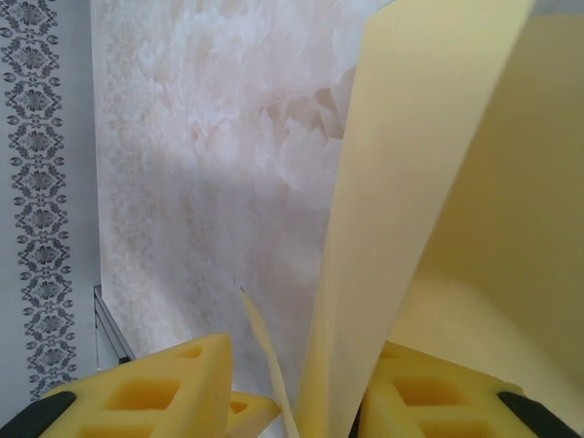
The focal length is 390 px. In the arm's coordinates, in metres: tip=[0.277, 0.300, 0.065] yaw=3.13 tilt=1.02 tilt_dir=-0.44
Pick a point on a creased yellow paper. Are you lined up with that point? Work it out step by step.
Creased yellow paper: pixel (257, 324)
Where the gripper would land if lowered straight down: (419, 309)
Offset right in the picture ≈ -0.106 m
Offset up in the picture ≈ -0.039 m
Picture right, in the arm's axes = (cos(yaw), sin(yaw)) = (cos(3.13), sin(3.13)) = (-1.000, 0.012)
Picture up, in the arm's axes = (-sin(yaw), cos(yaw)) = (-0.012, -1.000)
Move = offset right * picture right + offset up * picture up = -0.106 * (-1.000, 0.012) + (-0.039) * (-0.012, -1.000) = (0.106, 0.038) m
New position = tip + move = (0.277, 0.300) + (0.106, 0.038) = (0.383, 0.338) m
Length of the move = sqrt(0.106^2 + 0.038^2) = 0.113 m
Lined up (within 0.02 m)? 0.113 >= 0.02, so no
